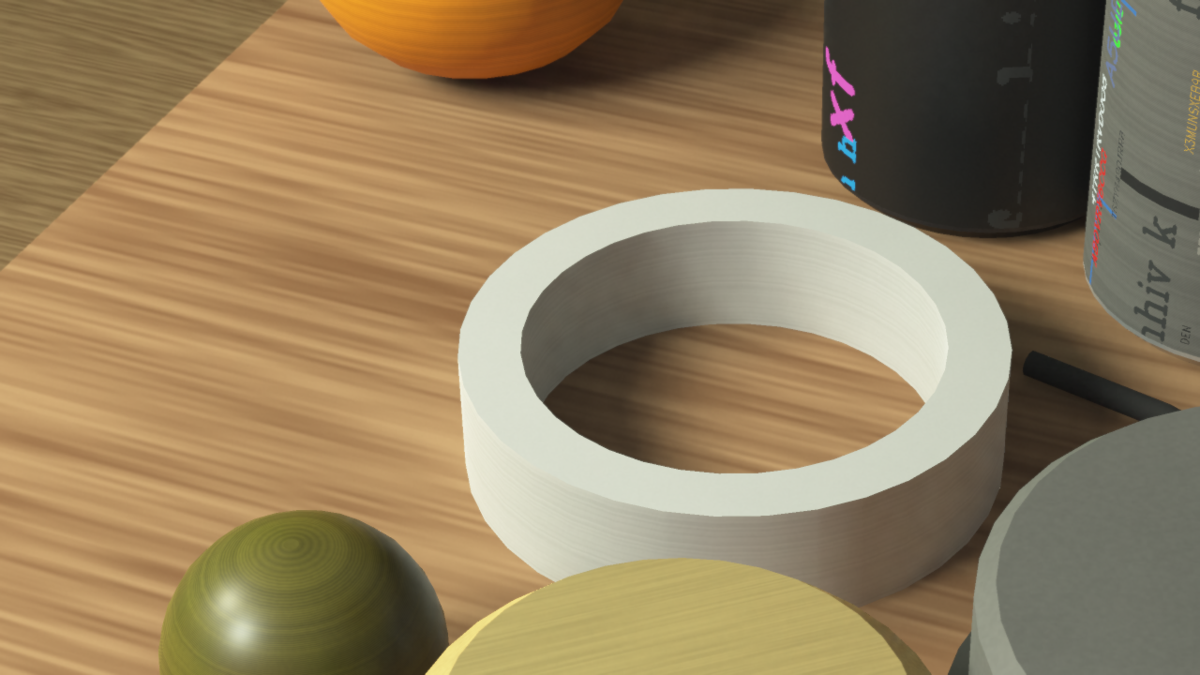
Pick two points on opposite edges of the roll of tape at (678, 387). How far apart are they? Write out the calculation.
Physical size: about 9.6 cm
Edge pixels: (458, 369), (1006, 414)
Size in pixels = sqrt((1006 - 458)^2 + (414 - 369)^2) = 550 px
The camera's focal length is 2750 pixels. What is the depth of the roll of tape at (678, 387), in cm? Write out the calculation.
Depth = focal length * physical size / size in pixels = 2750 * 9.6 / 550 = 48.0 cm
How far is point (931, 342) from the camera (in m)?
0.503
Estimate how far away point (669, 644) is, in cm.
26.4
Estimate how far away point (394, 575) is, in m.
0.418
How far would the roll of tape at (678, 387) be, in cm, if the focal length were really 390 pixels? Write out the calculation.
Depth = focal length * physical size / size in pixels = 390 * 9.6 / 550 = 6.8 cm
